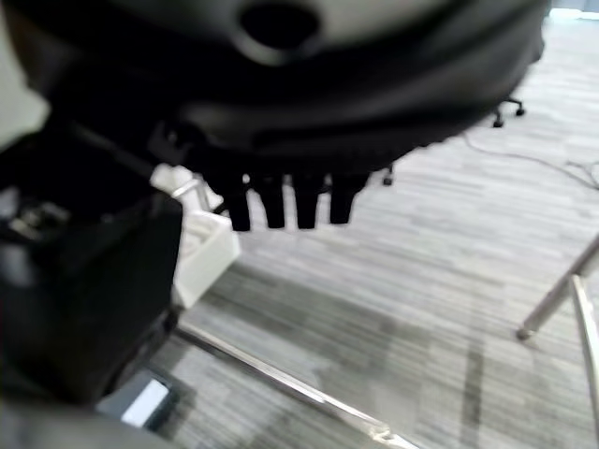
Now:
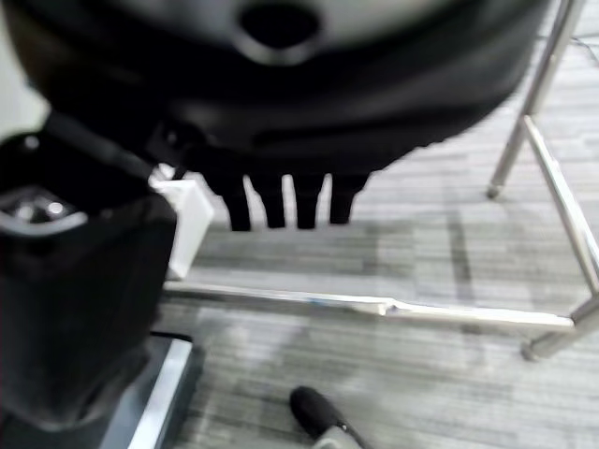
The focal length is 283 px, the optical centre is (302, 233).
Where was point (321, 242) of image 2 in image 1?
[332, 321]
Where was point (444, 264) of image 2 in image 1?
[454, 395]
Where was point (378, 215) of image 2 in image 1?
[397, 314]
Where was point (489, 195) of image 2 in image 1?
[519, 335]
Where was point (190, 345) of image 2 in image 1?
[166, 391]
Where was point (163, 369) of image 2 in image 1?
[133, 405]
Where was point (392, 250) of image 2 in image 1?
[403, 359]
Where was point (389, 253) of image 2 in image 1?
[399, 362]
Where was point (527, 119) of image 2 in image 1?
[575, 278]
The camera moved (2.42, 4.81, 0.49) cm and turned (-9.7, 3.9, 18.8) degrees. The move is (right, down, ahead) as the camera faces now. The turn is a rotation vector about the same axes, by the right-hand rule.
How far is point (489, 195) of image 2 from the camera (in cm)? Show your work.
In image 1: (519, 335)
Lens distortion: small
With the camera's turn undone = (519, 335) rotated by (9.7, -3.9, -18.8) degrees = (497, 215)
Shift in y = 215 − 195 = 20 px
Pixels from centre = 215 − 233 = -18 px
Depth = (focal length × move down − pixels from centre × move ahead) ÷ shift = (283 × 4.81 − (-18) × 0.49) ÷ 20 = (1361.23 − (-8.82)) ÷ 20 = 1370.05 ÷ 20 = 68.5 cm
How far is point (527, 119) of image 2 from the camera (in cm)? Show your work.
In image 1: (575, 278)
Lens distortion: small
With the camera's turn undone = (575, 278) rotated by (9.7, -3.9, -18.8) degrees = (536, 147)
Shift in y = 147 − 119 = 28 px
Pixels from centre = 147 − 233 = -86 px
Depth = (focal length × move down − pixels from centre × move ahead) ÷ shift = (283 × 4.81 − (-86) × 0.49) ÷ 28 = (1361.23 − (-42.14)) ÷ 28 = 1403.37 ÷ 28 = 50.1 cm
